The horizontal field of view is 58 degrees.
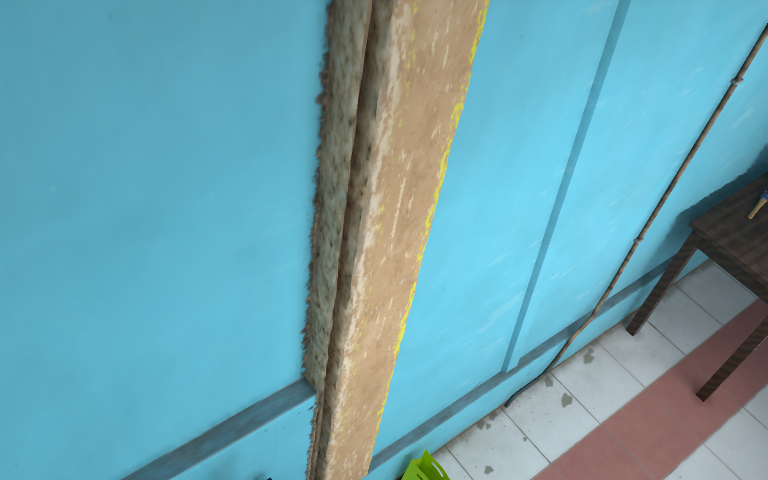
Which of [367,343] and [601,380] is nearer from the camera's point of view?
[367,343]

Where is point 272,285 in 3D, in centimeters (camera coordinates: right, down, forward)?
(-21.9, 8.9, 136.8)

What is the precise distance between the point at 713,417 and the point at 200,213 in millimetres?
2613

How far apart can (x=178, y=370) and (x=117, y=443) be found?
20.9 centimetres

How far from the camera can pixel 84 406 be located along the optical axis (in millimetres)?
1250

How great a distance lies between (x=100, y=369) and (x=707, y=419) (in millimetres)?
2583

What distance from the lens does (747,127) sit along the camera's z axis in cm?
250.2

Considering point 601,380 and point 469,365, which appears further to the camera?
point 601,380

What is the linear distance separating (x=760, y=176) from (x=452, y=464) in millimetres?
1725

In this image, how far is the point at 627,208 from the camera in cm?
226.0

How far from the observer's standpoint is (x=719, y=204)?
2.731 meters

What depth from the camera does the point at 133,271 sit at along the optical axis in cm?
109.3

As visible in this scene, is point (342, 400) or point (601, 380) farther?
point (601, 380)

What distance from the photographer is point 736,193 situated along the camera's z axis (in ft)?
9.150

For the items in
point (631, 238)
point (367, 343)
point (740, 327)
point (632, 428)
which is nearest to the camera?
point (367, 343)

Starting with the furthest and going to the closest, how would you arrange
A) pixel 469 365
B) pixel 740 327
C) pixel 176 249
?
pixel 740 327 → pixel 469 365 → pixel 176 249

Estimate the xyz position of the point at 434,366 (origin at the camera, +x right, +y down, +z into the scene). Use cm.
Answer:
(15.3, 38.4, 211.6)

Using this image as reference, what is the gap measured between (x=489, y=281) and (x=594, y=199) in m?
0.400

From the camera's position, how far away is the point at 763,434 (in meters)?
2.915

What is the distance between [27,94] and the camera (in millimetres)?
788

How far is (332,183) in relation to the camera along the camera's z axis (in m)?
1.206

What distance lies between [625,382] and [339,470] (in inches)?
58.65

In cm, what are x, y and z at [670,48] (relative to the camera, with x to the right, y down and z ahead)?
(67.3, -45.0, 163.7)
